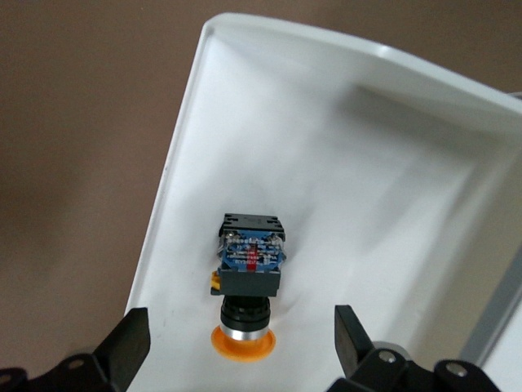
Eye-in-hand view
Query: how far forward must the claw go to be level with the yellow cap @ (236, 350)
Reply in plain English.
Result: The approach-axis offset between the TCP and the yellow cap @ (236, 350) is 2.5 centimeters.
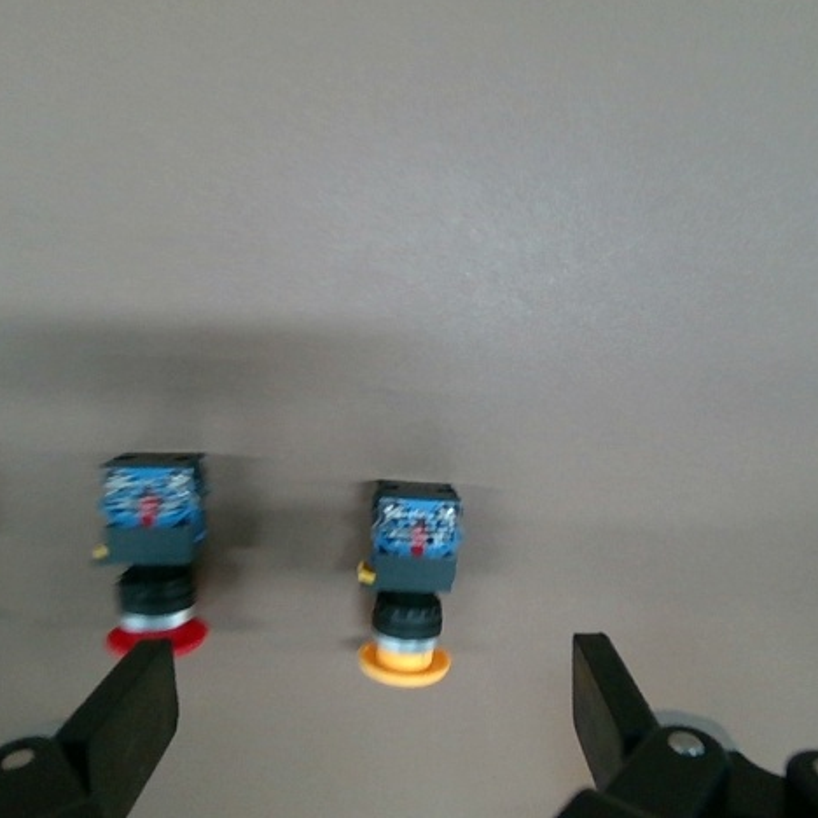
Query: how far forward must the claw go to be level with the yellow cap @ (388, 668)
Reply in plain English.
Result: The approach-axis offset between the TCP and the yellow cap @ (388, 668) is 11.0 centimeters.
